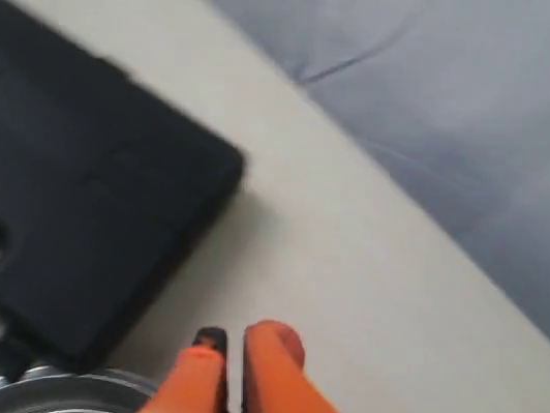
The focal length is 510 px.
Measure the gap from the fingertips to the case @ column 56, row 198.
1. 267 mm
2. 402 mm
1

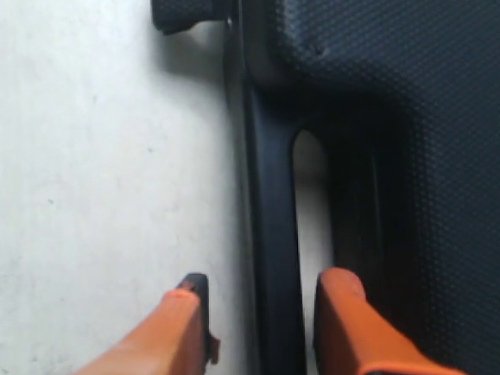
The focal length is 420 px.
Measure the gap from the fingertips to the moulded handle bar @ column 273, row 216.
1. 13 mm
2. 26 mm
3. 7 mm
2

